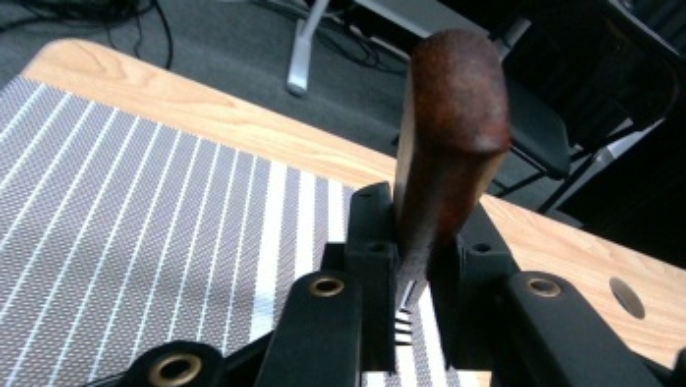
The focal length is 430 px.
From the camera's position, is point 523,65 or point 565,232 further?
point 523,65

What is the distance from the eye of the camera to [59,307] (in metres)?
0.190

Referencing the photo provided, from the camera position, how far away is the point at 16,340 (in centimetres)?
17.6

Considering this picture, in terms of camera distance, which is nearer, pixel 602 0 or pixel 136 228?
pixel 136 228

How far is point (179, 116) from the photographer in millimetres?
297

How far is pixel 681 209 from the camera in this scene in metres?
1.228

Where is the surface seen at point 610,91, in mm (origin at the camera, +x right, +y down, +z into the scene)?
(621, -238, 954)

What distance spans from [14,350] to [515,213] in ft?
1.314

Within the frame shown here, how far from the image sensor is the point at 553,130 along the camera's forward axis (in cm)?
119.0

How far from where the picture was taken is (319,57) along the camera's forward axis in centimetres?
170.5

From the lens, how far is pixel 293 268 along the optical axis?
0.259 metres

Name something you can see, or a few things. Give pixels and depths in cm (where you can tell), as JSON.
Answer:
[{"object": "handle", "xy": [449, 130], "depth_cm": 5.4}, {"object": "metal tines", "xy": [405, 323]}, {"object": "mat", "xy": [101, 228], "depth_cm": 22.2}]

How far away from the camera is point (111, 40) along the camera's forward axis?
123.2 centimetres

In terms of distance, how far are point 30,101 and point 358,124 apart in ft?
4.293

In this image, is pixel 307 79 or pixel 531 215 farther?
pixel 307 79

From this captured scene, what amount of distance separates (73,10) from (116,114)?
1.230 meters

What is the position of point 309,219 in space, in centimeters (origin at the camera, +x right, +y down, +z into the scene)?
(-2.2, 1.7, 29.0)

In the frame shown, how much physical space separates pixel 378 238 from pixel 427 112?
0.110 feet
